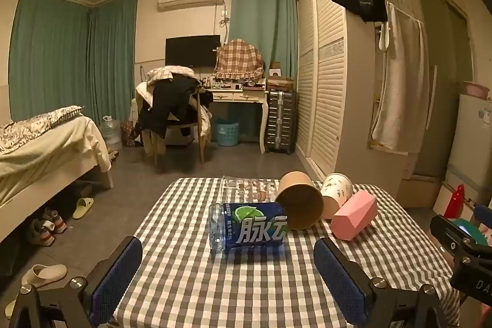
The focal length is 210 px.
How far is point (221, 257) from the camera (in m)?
0.294
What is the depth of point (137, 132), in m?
1.844
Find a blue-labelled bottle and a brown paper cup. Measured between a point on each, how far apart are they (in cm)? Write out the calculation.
Blue-labelled bottle: pixel (236, 224), depth ≈ 27.7 cm
Brown paper cup: pixel (298, 195), depth ≈ 37.7 cm
Difference across the image ≈ 12.5 cm
Depth difference = 37.7 - 27.7 = 10.0 cm
Straight-line distance = √(difference across the image² + depth difference²) = √(12.5² + 10.0²) = 16.0 cm
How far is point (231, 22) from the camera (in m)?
2.151
